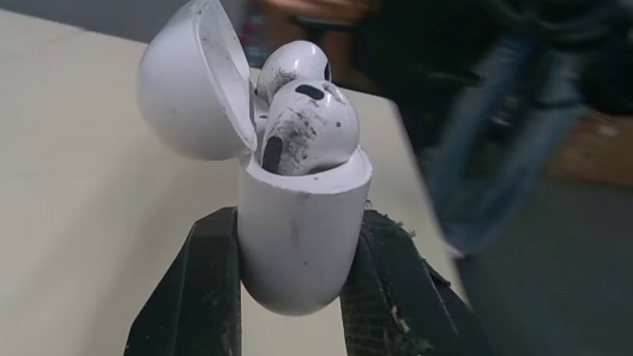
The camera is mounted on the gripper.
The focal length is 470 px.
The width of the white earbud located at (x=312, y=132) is 0.013m.
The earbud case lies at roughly 0.068m from the camera.
